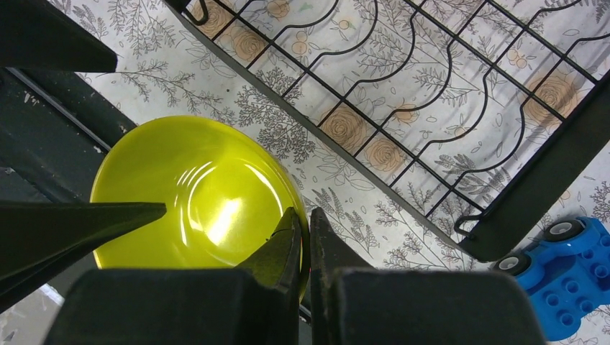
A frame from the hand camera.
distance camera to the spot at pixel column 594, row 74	0.250 m
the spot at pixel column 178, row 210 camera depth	0.179 m
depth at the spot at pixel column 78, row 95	0.274 m
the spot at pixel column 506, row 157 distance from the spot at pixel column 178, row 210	0.251 m
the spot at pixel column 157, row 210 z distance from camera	0.141 m
